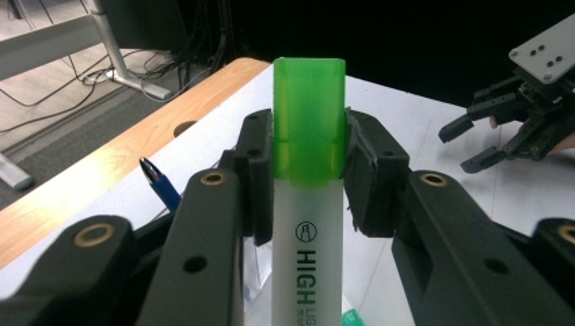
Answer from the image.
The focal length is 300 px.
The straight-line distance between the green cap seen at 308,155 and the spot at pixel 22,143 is 70.2 inches.
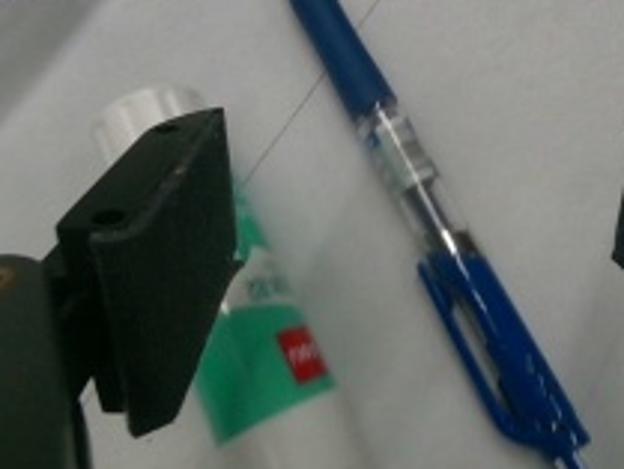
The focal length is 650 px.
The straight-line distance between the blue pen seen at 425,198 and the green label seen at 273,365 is 2.0 inches.
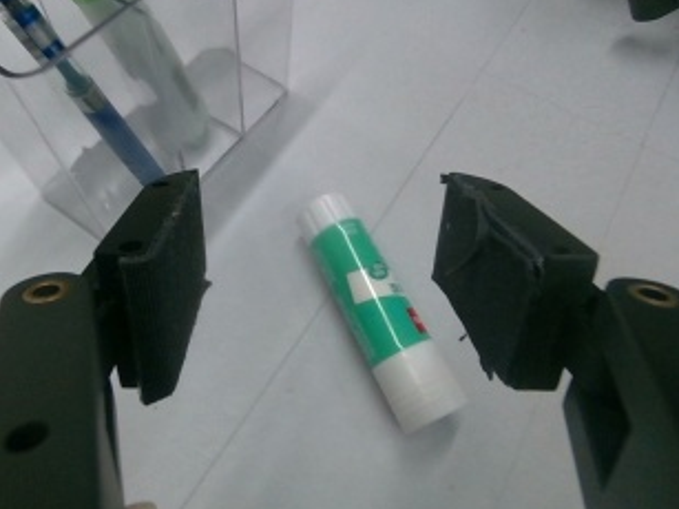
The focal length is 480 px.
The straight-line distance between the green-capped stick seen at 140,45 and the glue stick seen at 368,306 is 4.6 inches.
